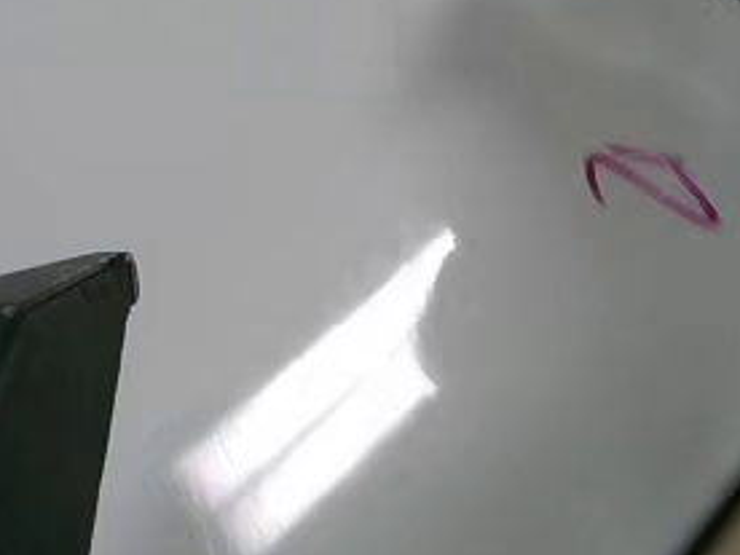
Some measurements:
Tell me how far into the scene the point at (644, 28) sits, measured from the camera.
22.5 cm.

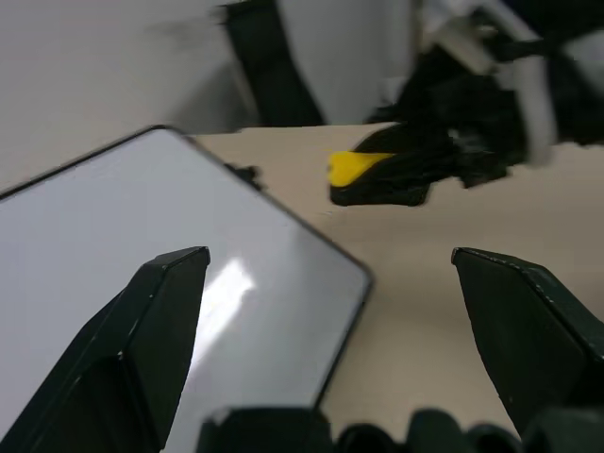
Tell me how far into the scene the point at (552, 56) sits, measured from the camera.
16.0 cm.

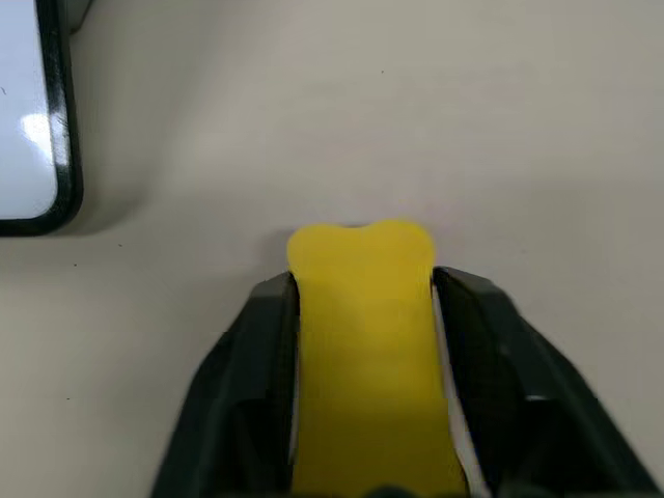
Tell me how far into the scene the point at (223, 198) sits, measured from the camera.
11.4 cm.

